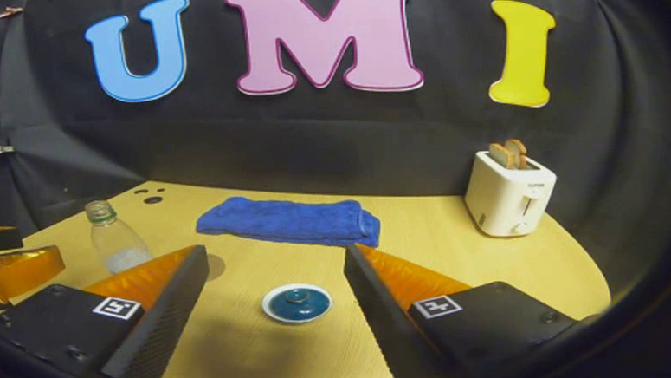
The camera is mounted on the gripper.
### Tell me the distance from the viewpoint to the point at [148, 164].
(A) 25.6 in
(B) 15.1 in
A

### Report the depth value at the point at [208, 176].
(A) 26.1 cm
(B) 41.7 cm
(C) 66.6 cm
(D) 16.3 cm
C

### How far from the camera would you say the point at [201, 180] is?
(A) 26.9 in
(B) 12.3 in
A

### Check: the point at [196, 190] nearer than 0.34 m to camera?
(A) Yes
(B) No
B

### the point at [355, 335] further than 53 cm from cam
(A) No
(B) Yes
A

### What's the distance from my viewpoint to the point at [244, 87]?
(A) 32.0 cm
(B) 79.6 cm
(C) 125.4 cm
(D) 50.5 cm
D

